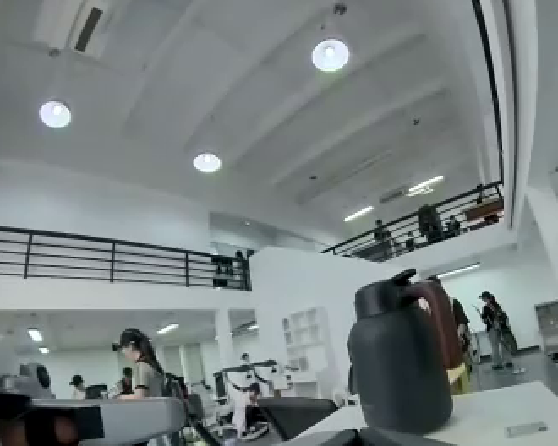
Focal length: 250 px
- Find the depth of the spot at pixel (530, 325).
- 286.8cm.
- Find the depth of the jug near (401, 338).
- 26.2cm.
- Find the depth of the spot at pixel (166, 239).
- 536.0cm.
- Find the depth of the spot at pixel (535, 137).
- 142.1cm.
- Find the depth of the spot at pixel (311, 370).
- 398.9cm.
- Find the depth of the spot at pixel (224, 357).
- 484.3cm.
